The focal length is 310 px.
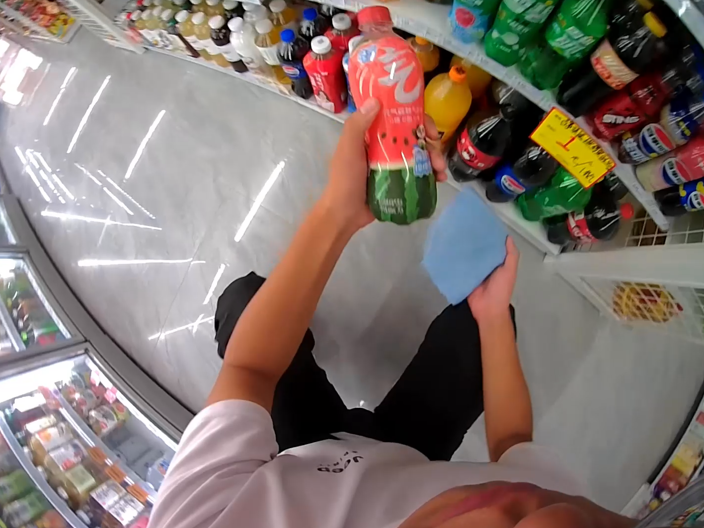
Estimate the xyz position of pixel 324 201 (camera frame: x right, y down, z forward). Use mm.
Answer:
(-26, -61, 296)

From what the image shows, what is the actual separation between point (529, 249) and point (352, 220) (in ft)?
2.37

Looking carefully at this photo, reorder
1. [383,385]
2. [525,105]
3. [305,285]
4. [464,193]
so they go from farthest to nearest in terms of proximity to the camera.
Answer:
[383,385], [525,105], [464,193], [305,285]

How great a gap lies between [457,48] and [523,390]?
53.9 cm

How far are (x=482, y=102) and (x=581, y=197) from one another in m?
0.28

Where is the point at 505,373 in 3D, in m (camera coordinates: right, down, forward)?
(0.244, 0.172, 0.416)

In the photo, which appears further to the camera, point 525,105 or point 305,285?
point 525,105

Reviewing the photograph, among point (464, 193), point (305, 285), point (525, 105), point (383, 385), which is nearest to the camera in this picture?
point (305, 285)

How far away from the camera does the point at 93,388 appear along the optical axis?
729mm

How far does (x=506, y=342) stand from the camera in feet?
1.39

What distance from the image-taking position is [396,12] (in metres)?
0.35

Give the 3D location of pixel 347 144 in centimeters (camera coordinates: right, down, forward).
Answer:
(-0.3, -10.2, 24.7)

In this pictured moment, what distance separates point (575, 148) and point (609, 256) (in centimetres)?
45.0

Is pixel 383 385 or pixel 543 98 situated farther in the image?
pixel 383 385

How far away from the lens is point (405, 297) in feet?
2.94

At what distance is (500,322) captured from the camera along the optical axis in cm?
42.8

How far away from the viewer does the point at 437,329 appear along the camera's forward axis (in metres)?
0.57

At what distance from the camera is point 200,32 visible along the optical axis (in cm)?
59.8

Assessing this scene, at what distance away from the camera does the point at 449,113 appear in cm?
53.0

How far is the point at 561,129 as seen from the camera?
14.09 inches

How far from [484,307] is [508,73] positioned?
1.191 ft

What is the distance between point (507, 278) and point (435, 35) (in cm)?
39.1
